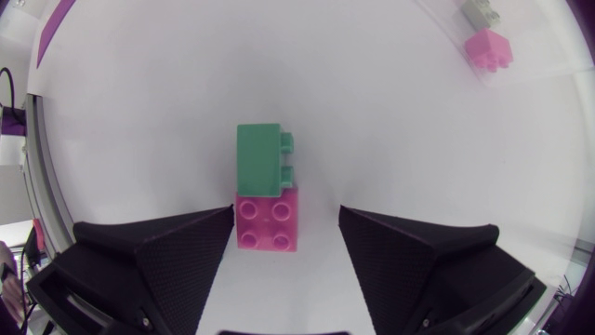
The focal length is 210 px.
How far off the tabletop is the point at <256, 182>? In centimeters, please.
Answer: 3.0 centimetres
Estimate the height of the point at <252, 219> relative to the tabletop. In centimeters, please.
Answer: 2.1 centimetres
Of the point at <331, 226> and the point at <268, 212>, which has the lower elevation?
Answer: the point at <331, 226>
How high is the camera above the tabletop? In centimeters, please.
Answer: 12.0 centimetres
